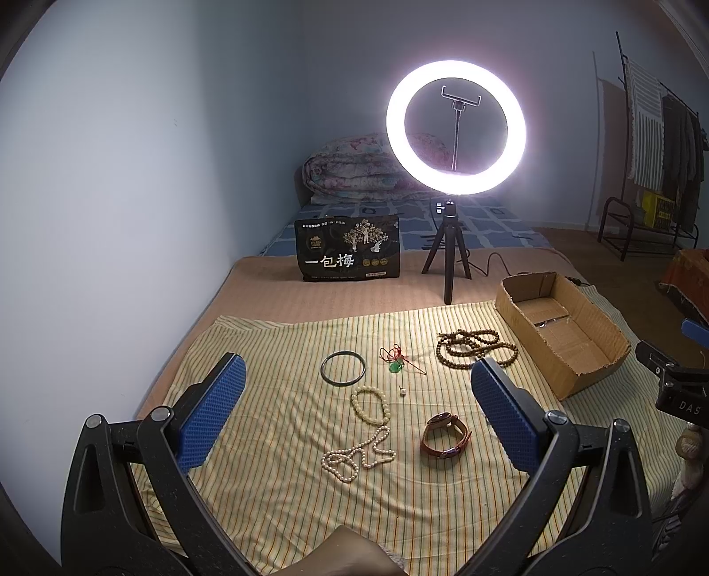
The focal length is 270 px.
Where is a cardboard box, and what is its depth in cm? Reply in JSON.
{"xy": [574, 344], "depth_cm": 36.5}
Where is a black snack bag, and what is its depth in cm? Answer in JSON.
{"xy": [336, 247], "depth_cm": 60.9}
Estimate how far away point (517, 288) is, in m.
0.48
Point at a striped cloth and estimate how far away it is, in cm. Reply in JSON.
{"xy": [262, 480], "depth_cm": 25.1}
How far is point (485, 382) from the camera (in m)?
0.09
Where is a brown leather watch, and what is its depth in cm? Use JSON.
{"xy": [444, 418], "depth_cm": 29.5}
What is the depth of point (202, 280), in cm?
57.7
